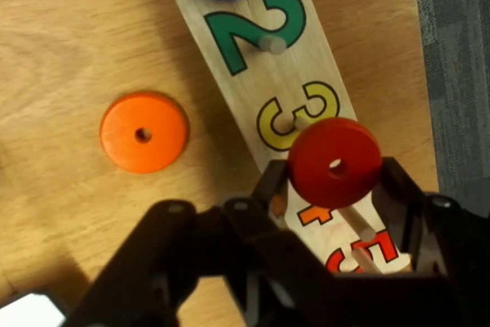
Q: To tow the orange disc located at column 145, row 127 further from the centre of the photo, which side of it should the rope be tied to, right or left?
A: Left.
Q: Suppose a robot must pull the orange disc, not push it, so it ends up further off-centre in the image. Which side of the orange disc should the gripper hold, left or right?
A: Left.
